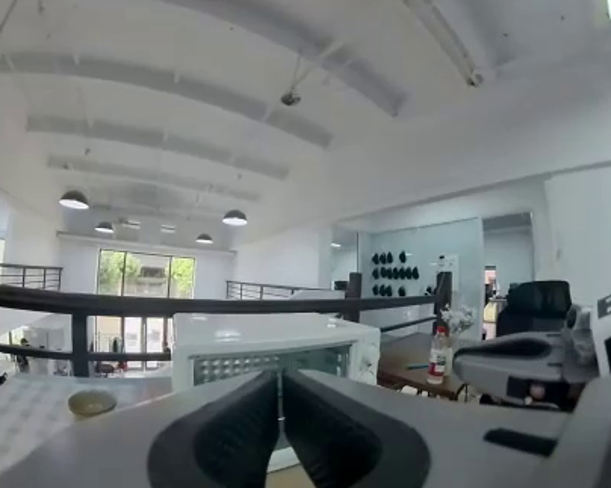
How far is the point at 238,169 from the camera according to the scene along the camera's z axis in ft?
15.018

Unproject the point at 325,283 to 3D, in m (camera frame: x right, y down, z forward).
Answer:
(0.400, 0.756, 4.370)

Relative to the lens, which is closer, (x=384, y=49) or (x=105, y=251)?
(x=384, y=49)

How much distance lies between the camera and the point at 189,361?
266 millimetres

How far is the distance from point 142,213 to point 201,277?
2340 millimetres

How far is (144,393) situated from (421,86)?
3.694m

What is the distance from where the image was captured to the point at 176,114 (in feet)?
9.847

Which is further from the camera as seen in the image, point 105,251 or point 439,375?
point 105,251

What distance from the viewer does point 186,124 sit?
10.814ft

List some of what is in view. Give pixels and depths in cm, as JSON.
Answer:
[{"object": "oven", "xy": [272, 346], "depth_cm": 36.3}]

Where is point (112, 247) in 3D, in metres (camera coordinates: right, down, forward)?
(-4.893, 0.049, 4.617)

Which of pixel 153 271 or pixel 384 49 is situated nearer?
pixel 384 49

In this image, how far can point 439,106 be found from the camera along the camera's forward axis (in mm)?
2510

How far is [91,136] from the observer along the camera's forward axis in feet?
9.224

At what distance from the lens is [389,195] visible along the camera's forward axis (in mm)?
3075

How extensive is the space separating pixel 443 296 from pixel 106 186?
22.537 ft

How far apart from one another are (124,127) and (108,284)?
13.046 feet

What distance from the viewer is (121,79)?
2.017 m
